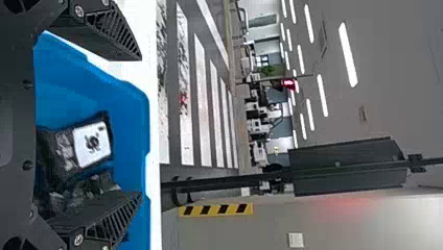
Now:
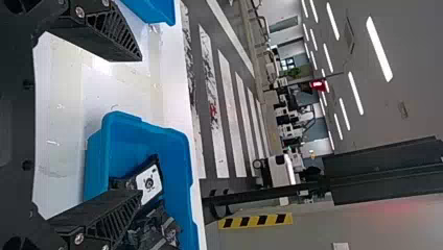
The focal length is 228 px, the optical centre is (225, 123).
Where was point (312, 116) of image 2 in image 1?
[280, 114]
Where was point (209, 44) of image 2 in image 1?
[186, 26]
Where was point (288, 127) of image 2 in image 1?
[257, 122]
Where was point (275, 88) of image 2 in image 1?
[248, 81]
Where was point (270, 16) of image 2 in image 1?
[249, 10]
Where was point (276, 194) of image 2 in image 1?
[238, 182]
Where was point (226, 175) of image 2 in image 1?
[190, 162]
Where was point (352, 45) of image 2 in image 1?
[324, 49]
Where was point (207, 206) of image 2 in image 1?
[168, 192]
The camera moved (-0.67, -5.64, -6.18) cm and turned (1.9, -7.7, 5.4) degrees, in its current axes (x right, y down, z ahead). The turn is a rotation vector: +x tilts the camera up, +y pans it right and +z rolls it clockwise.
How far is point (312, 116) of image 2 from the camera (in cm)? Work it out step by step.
Match in image 1: (280, 114)
Lens distortion: small
Corrected for the turn = (280, 114) rotated by (-1.9, 7.7, -5.4) degrees = (313, 115)
Disparity in x = 313 - 312 = 1 px, too small to triangulate
Depth by eye ~ 778.3 cm
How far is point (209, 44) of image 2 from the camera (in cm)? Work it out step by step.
Match in image 1: (186, 26)
Lens distortion: small
Corrected for the turn = (186, 26) rotated by (-1.9, 7.7, -5.4) degrees = (209, 39)
Disparity in y = 39 - 44 = -5 px, too small to triangulate
Depth by eye ~ 358.1 cm
